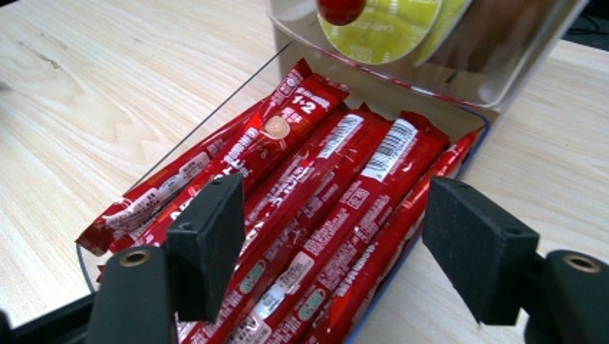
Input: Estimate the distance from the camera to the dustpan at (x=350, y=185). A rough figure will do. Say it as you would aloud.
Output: Can't see any dustpan
